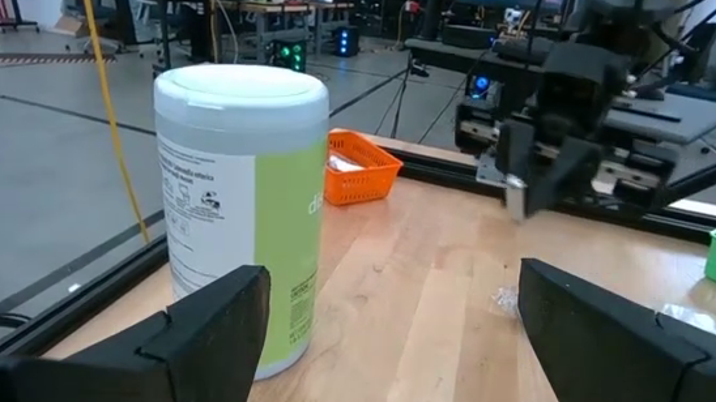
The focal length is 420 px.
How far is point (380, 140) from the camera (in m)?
0.829
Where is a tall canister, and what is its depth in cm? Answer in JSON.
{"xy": [241, 114], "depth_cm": 22.5}
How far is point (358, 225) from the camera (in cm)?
54.3
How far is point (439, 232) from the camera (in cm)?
54.5
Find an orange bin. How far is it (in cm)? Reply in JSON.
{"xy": [363, 185], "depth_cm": 58.1}
